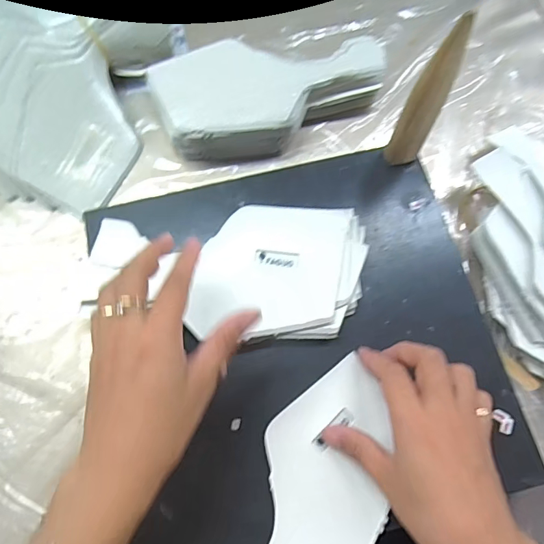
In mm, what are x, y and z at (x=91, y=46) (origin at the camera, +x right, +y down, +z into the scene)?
(-166, -207, 403)

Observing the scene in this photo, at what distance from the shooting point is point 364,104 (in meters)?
0.440

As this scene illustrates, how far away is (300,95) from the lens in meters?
0.395

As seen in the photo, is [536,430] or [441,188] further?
[441,188]

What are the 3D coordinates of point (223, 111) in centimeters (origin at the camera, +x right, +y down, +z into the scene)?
(-4.3, -14.2, 38.8)

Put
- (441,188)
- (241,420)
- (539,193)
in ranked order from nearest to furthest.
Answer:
(241,420)
(539,193)
(441,188)

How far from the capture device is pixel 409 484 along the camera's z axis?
0.871ft

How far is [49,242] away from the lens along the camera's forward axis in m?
0.388

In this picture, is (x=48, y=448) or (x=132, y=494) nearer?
(x=132, y=494)

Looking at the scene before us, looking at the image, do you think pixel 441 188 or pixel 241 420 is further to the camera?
pixel 441 188

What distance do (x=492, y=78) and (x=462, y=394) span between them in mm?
335

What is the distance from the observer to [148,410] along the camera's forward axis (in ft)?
0.773

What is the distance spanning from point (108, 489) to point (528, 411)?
0.320 metres

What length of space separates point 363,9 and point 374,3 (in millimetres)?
14

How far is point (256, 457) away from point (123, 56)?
379 mm

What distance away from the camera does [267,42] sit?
0.463 metres

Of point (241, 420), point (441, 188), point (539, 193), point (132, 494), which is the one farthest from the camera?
point (441, 188)

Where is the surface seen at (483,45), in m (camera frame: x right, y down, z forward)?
(0.224, -0.240, 0.463)

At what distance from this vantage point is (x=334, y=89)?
415mm

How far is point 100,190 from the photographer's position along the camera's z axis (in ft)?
1.331

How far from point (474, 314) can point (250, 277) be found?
184 mm

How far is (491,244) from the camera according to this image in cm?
36.6

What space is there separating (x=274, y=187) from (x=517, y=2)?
1.195 feet
